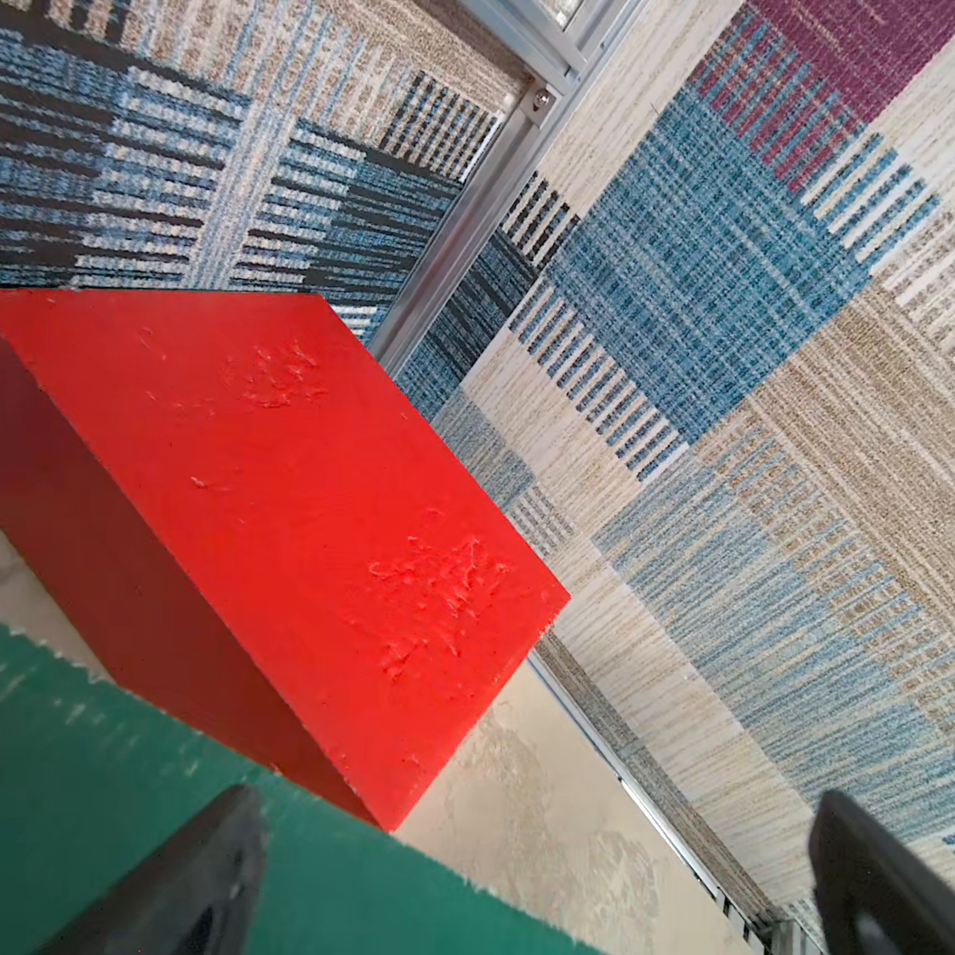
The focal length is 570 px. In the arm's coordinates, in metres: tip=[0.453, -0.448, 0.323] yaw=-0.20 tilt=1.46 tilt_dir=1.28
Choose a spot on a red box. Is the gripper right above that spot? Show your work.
Red box: pixel (294, 580)
Spot straight below the gripper: below the image
Offset right in the image: about -0.034 m
Offset up in the image: about 0.179 m
Image right, in the arm's axes = (cos(yaw), sin(yaw)) = (cos(-0.20), sin(-0.20)) = (0.980, -0.199)
Image up, in the arm's axes = (-sin(yaw), cos(yaw)) = (0.199, 0.980)
Move = offset right * image right + offset up * image up = -0.034 * (0.980, -0.199) + 0.179 * (0.199, 0.980) = (0.002, 0.182) m
New position = tip + move = (0.453, -0.448) + (0.002, 0.182) = (0.455, -0.266) m
Length of the move = sqrt(0.002^2 + 0.182^2) = 0.182 m
Lined up (within 0.02 m)? 0.182 >= 0.02, so no
